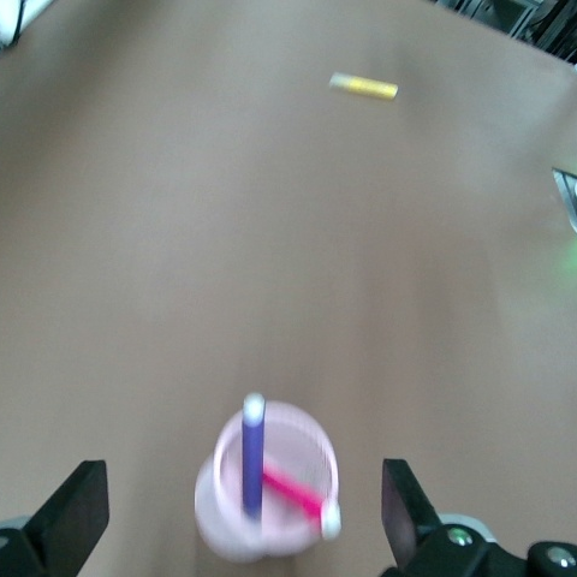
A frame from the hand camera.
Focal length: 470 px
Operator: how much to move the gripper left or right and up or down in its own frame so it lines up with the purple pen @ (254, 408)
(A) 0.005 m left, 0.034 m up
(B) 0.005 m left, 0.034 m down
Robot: B
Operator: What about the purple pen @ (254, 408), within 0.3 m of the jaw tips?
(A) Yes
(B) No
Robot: A
